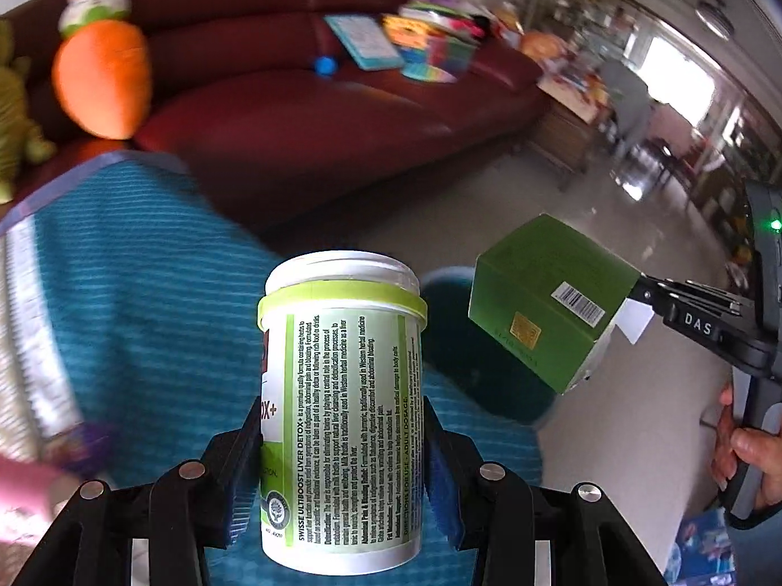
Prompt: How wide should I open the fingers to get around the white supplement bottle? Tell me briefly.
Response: About 0.047m across.

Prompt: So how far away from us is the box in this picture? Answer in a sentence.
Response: It's 0.184m away.

